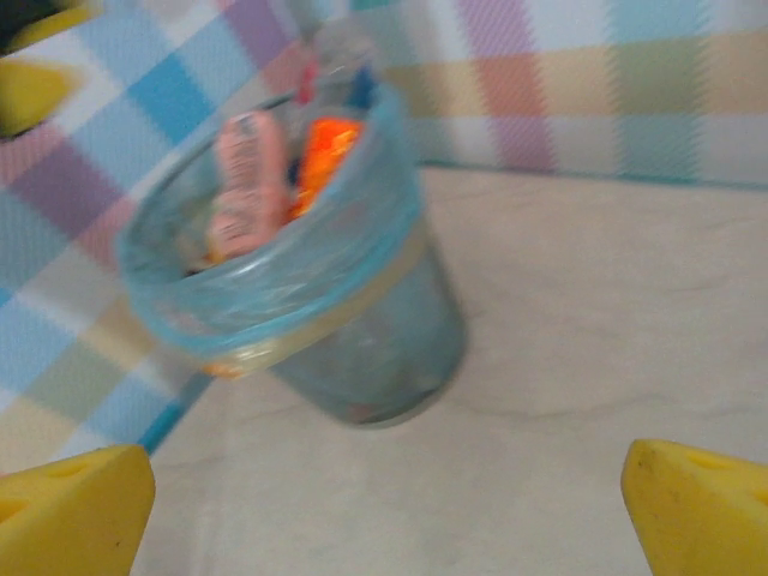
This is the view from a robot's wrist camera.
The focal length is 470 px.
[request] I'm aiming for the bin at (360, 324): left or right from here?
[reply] left
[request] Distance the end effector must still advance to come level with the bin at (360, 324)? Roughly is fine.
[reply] 11 inches
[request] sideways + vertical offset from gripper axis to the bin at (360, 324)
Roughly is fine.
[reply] left: 1 inch, then down: 5 inches
